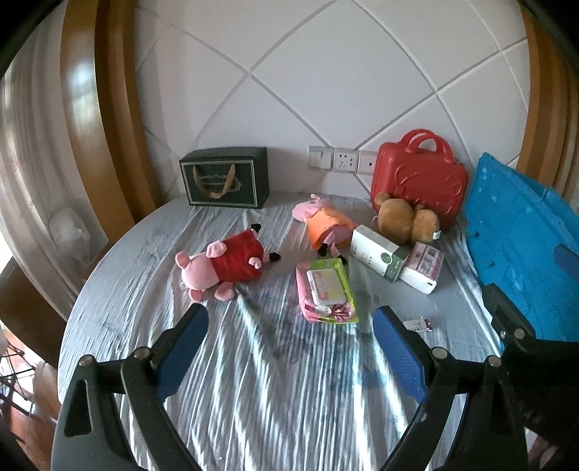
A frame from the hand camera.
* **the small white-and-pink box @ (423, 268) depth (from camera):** 16.7 inches
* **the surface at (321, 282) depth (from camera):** 16.6 inches
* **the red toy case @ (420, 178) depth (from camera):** 20.1 inches
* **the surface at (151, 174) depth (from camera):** 28.0 inches
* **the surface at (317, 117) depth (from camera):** 23.4 inches
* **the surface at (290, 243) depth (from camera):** 22.5 inches
